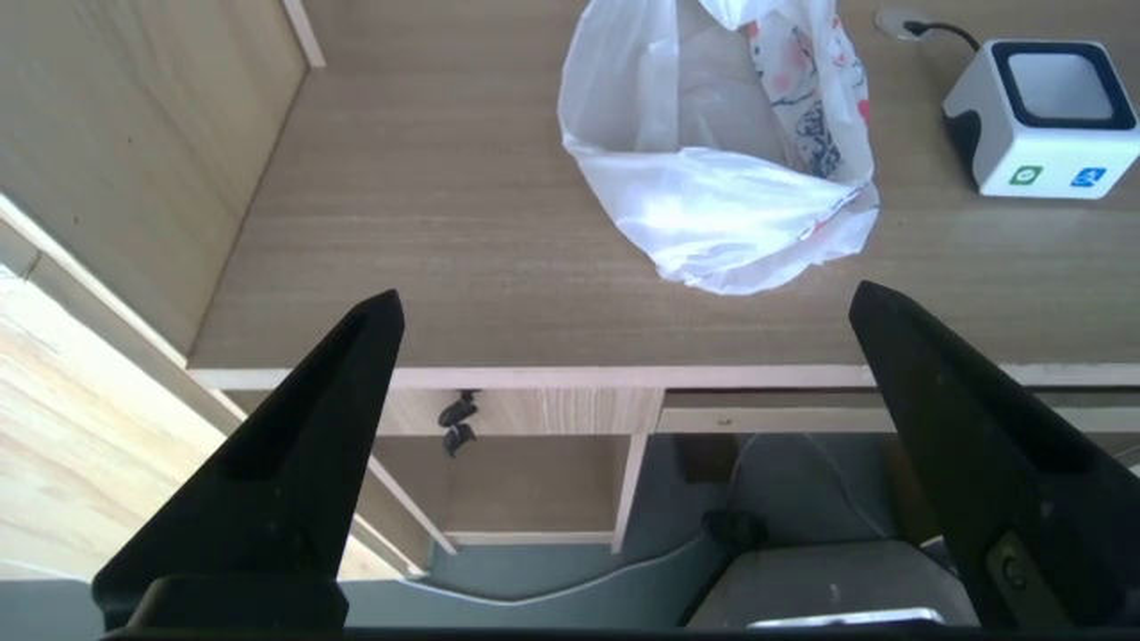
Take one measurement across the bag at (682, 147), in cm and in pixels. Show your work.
Physical size ≈ 20.5 cm
Edges: (565, 147), (868, 147)
Apparent size = 868 − 565 = 303 px
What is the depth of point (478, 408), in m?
0.42
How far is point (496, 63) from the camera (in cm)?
54.2
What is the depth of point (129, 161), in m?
0.33
